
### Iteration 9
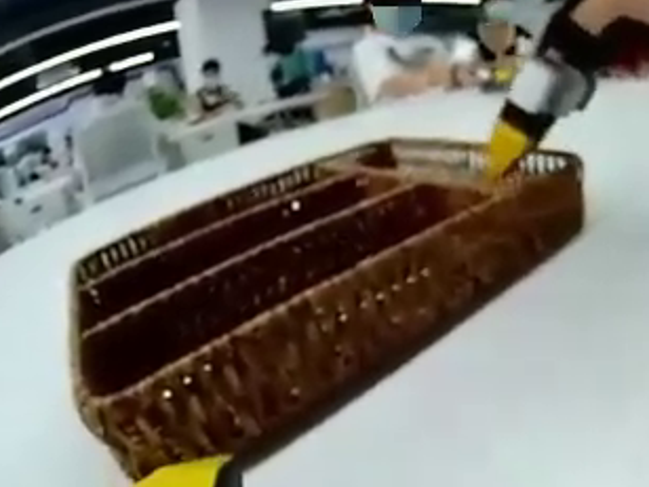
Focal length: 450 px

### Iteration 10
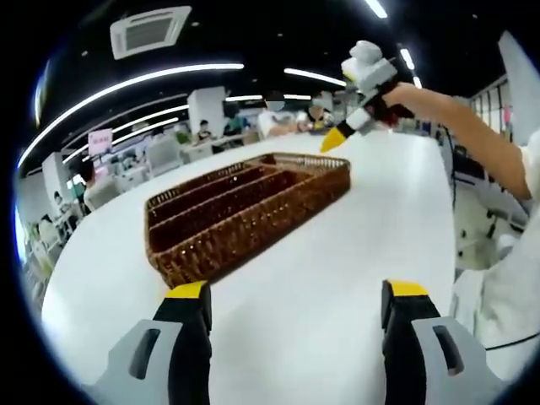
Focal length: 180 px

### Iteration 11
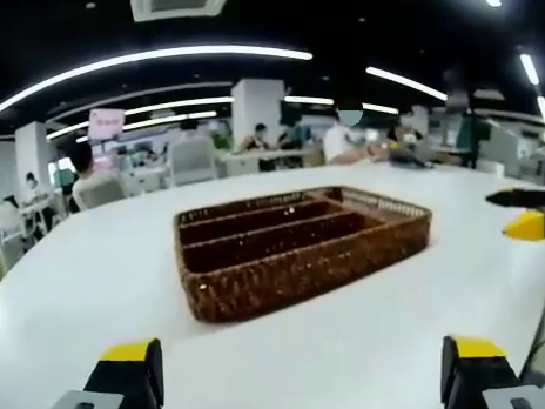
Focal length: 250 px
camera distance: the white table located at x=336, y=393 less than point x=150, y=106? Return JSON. {"answer": true}
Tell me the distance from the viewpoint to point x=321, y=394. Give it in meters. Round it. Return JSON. {"answer_m": 0.13}
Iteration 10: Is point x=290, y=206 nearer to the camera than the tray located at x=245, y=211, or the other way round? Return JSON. {"answer": "tray located at x=245, y=211"}
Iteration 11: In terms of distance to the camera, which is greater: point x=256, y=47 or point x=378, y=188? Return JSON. {"answer": "point x=256, y=47"}
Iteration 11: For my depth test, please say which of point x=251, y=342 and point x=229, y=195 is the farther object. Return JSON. {"answer": "point x=229, y=195"}
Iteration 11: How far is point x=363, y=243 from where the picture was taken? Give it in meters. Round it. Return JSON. {"answer_m": 0.26}
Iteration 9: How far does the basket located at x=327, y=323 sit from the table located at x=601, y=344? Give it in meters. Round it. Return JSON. {"answer_m": 0.13}
